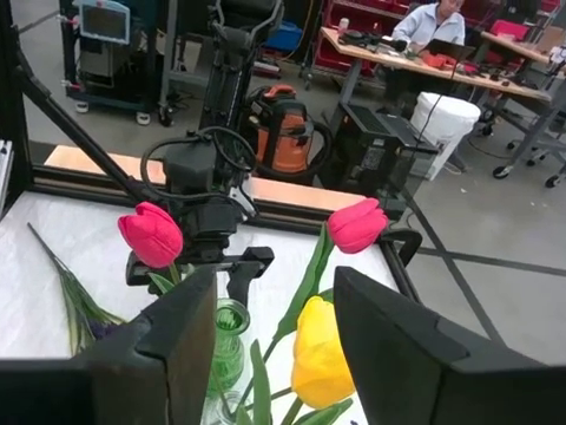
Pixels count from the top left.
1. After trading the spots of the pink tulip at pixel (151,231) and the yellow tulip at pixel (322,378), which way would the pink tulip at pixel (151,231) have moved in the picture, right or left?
right
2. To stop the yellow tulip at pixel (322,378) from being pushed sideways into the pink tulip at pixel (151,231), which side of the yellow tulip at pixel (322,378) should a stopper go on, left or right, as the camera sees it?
left
